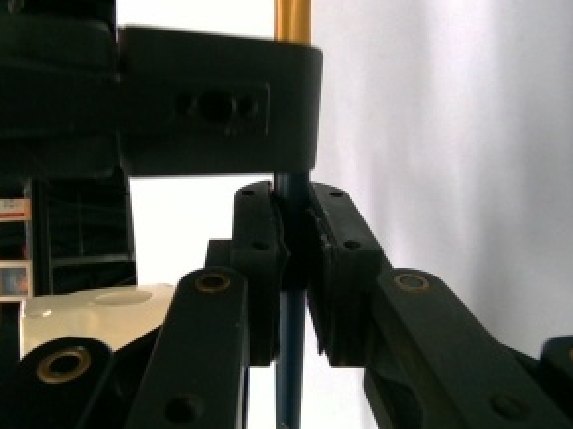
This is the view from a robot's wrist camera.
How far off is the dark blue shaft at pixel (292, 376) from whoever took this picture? around 0.100 meters
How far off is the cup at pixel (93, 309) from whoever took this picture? around 0.249 meters
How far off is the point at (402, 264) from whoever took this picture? around 0.138 meters
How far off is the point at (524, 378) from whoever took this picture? around 0.054 meters
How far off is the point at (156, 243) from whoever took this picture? around 0.390 meters
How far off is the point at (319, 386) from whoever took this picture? around 0.178 meters
